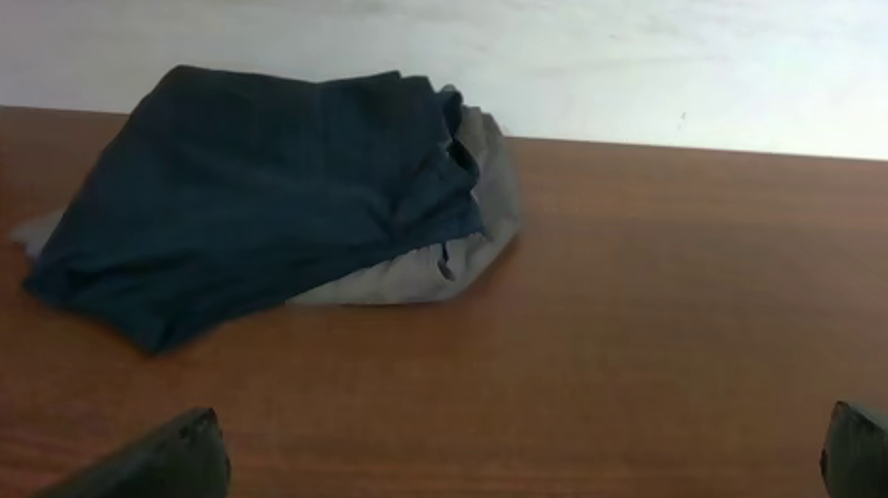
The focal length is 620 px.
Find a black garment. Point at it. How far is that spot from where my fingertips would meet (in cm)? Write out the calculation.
Where the fingertips would meet: at (525, 437), depth ≈ 9.5 cm
Black garment: at (272, 181), depth ≈ 39.3 cm
Forward = object depth - fingertip depth = 39.3 - 9.5 = 29.8 cm
Right of the fingertips ≈ -16.4 cm
Down from the fingertips ≈ -5.8 cm
Distance = √(forward² + right² + down²) = √(29.8² + (-16.4)² + (-5.8)²) = 34.5 cm
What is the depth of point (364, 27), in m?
0.582
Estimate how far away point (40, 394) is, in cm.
31.0
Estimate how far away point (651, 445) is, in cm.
30.9
